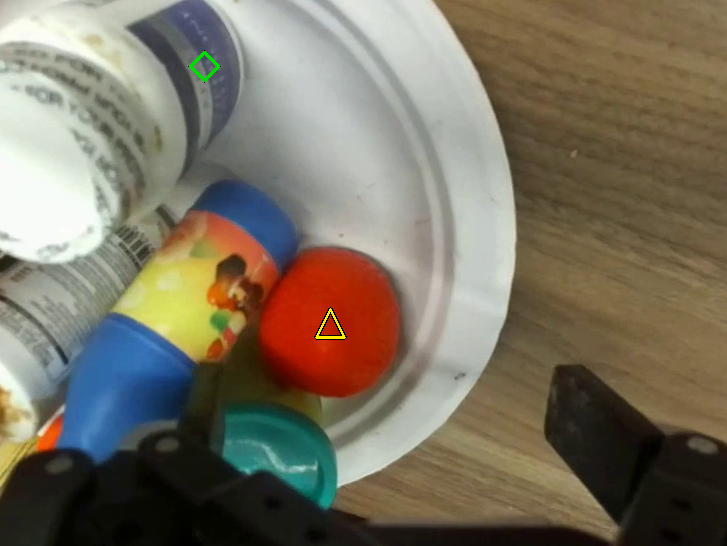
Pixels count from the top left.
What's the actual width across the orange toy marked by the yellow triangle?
roughly 0.043 metres
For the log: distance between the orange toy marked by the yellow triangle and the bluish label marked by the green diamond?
roughly 0.074 metres
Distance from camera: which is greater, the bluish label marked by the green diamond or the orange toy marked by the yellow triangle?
the orange toy
